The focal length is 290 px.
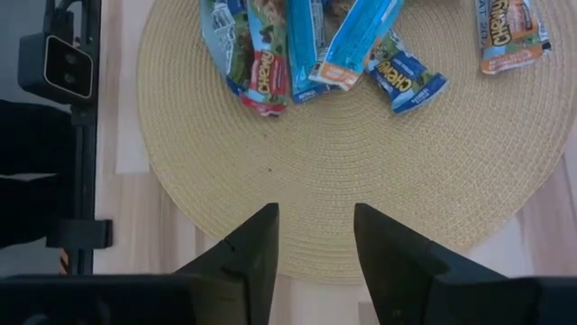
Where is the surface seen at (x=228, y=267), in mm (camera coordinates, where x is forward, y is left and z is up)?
(61, 13, -21)

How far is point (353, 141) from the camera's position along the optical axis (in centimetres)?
24.5

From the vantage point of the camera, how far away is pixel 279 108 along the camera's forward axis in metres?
0.246

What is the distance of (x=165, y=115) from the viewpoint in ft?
0.884

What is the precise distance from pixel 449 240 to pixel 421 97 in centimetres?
11.3

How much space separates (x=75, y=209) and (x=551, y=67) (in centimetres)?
42.9

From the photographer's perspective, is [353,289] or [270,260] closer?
[270,260]

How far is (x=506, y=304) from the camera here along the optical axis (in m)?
0.041

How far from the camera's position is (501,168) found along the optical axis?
22.9cm

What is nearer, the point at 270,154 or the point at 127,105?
the point at 270,154

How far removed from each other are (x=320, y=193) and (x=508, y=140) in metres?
0.155

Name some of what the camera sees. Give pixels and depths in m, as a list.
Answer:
- bars [347, 50]: 0.212 m

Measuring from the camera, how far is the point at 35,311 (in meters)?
0.036

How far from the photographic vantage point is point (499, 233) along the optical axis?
0.226 meters

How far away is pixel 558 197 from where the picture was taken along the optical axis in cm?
22.4

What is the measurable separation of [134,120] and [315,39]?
180mm

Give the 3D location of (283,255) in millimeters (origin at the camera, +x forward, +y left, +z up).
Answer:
(240, 5, -74)

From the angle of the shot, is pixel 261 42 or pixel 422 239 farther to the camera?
pixel 261 42
